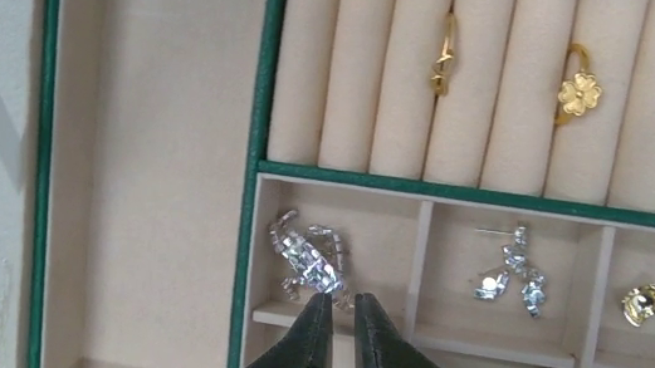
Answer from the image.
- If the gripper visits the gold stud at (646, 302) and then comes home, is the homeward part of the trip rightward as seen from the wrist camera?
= no
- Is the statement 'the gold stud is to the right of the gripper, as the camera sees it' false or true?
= true
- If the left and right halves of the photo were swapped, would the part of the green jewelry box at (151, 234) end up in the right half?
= yes
